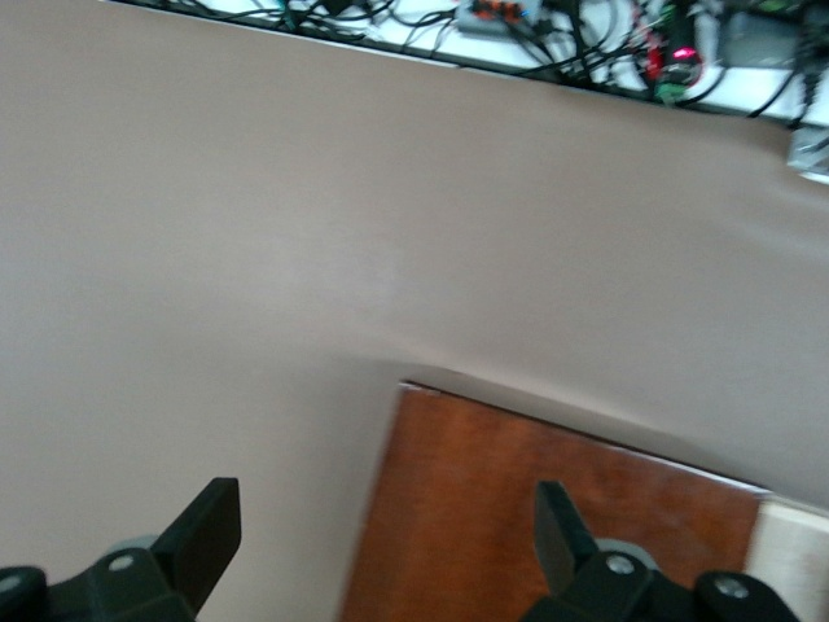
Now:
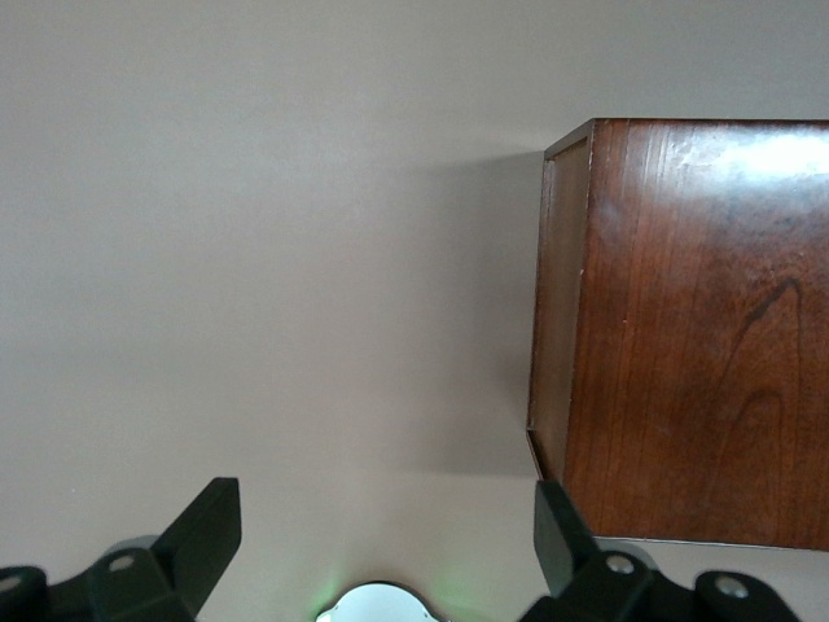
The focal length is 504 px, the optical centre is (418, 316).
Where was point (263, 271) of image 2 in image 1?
[157, 403]
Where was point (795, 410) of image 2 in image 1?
out of view
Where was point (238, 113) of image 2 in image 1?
[181, 259]
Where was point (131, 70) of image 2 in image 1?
[109, 202]
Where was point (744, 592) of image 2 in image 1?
on the gripper
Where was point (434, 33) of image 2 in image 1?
[363, 236]
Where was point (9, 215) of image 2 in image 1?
out of view
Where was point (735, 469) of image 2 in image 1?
out of view
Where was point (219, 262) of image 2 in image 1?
[122, 383]
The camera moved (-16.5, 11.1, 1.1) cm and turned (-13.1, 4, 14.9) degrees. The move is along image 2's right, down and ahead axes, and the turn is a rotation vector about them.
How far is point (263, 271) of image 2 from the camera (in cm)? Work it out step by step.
In image 1: (157, 403)
Lens distortion: small
Corrected for the turn = (157, 403) rotated by (13.1, -4, -14.9) degrees = (136, 358)
Disparity in x = 136 - 263 = -127 px
Pixels from centre = 136 - 418 = -282 px
Depth = (focal length * move right - pixels from centre * move ahead) / disparity = (504 * (-16.5) - (-282) * 1.1) / (-127) = (-8316 - (-310.2)) / (-127) = -8005.8 / (-127) = 63.0 cm
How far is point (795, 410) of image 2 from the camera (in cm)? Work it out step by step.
In image 1: out of view, so can't triangulate
Depth ≈ 39.4 cm
